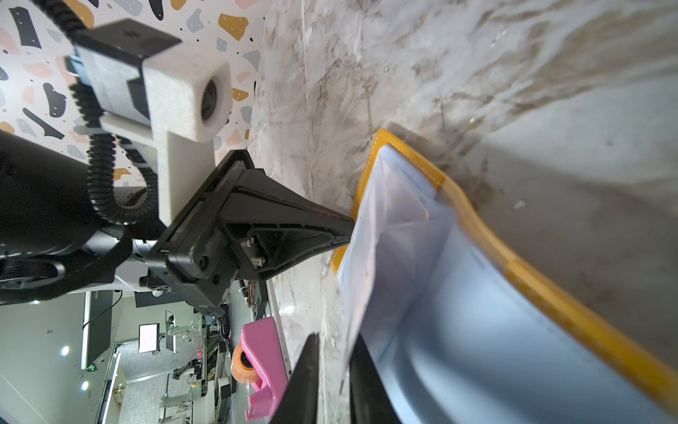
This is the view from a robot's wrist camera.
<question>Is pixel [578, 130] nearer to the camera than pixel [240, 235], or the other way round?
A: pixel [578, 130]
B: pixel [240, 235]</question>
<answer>A</answer>
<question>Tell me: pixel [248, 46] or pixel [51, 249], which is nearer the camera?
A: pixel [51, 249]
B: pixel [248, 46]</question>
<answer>A</answer>
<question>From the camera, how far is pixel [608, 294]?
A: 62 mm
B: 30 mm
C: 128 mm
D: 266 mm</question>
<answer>A</answer>
